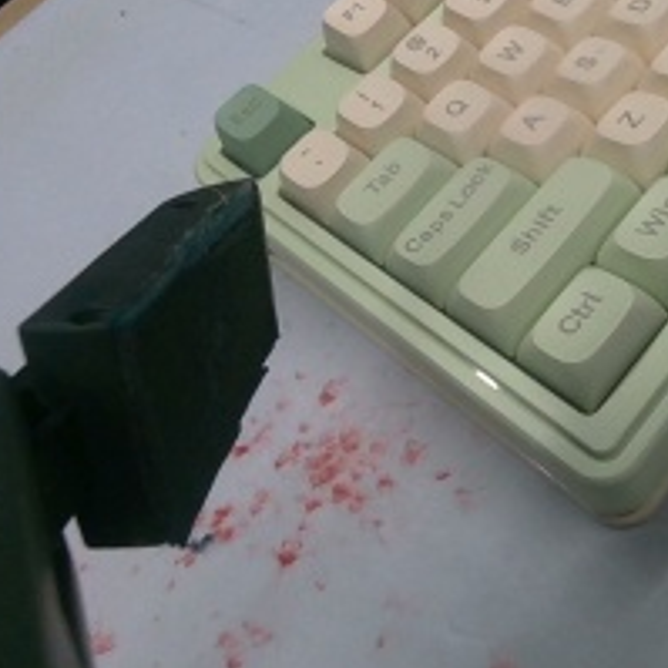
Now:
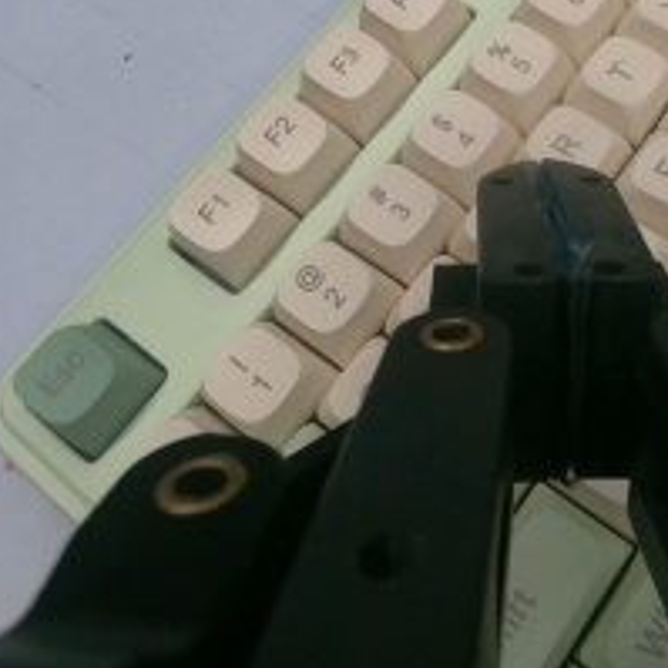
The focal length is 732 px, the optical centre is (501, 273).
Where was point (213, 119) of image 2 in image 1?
hidden
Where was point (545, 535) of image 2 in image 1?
[573, 171]
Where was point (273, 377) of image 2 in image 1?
[385, 103]
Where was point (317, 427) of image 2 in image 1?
[415, 136]
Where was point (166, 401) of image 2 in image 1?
[313, 138]
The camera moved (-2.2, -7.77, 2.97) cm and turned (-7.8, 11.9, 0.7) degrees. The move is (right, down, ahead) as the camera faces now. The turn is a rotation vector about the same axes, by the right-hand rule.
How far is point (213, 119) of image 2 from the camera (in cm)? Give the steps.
Same point in image 1: hidden, so can't triangulate
Depth by eye: about 19.3 cm
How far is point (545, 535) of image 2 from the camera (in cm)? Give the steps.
Same point in image 1: (573, 171)
Lens distortion: small
Corrected for the turn = (573, 171) rotated by (7.8, -11.9, -0.7) degrees = (418, 66)
Disparity in y = 66 - 535 = -469 px
Pixels from centre = 66 - 273 = -207 px
Depth = (focal length * move down - pixels from centre * move ahead) / disparity = (732 * (-7.77) - (-207) * 2.97) / (-469) = (-5687.64 - (-614.79)) / (-469) = -5072.85 / (-469) = 10.8 cm
